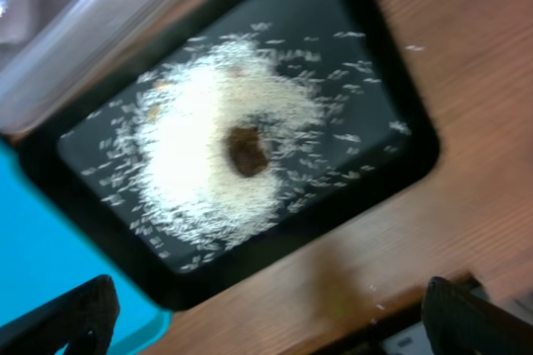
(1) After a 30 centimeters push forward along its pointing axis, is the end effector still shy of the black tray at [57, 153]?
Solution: no
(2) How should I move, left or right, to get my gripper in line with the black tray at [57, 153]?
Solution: The answer is left.
